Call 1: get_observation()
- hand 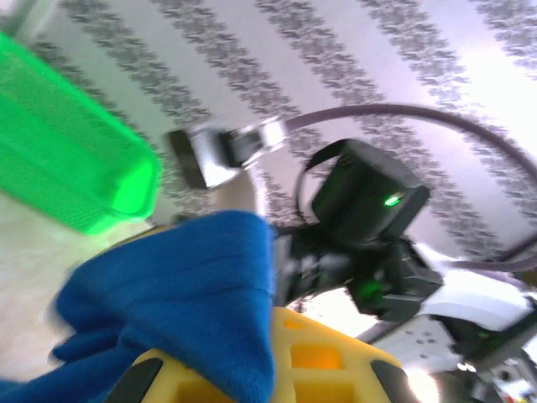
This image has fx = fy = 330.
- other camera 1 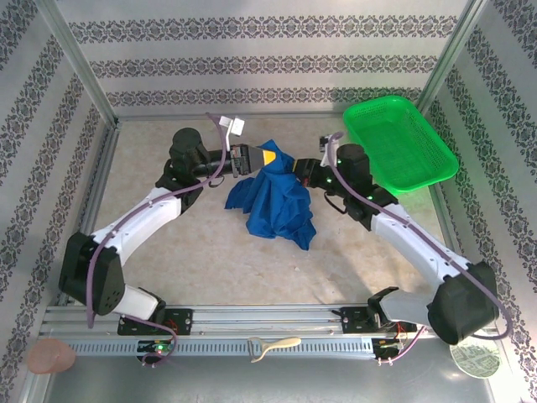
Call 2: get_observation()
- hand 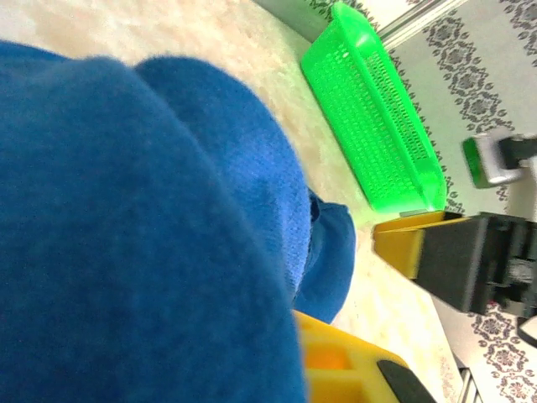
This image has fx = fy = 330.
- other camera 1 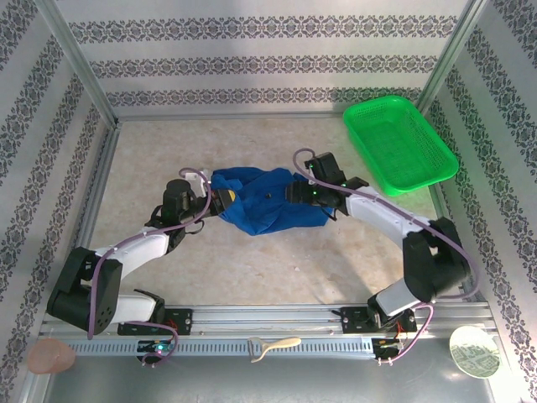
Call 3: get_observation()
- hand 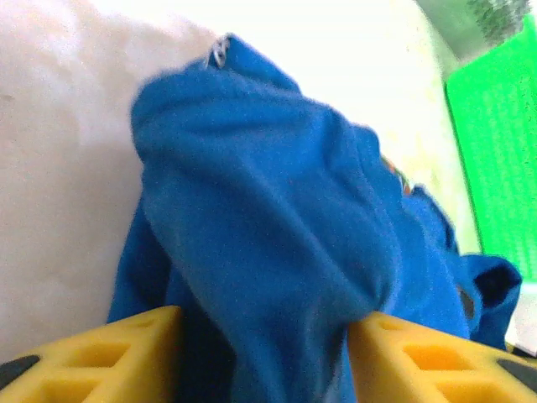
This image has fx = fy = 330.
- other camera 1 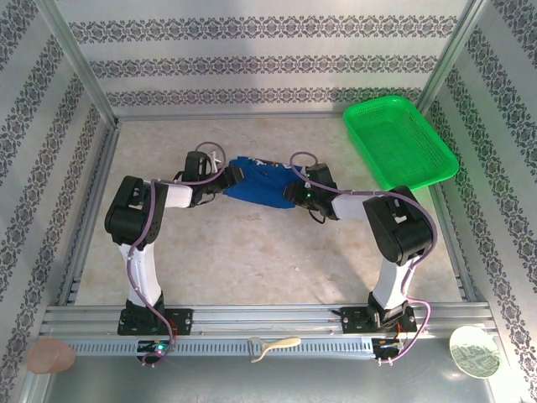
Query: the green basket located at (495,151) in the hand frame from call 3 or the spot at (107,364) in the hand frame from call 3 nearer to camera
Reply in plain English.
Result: I'd say the spot at (107,364) in the hand frame from call 3.
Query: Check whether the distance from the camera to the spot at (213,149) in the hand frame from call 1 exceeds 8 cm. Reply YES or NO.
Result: YES
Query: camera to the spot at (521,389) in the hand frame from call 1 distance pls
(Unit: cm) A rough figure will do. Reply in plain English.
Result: Roughly 47 cm.
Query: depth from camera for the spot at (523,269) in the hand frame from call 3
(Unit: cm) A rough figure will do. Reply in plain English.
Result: Estimated at 42 cm.
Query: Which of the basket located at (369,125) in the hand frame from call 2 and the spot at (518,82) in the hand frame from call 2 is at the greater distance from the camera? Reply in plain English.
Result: The spot at (518,82) in the hand frame from call 2 lies farther out.
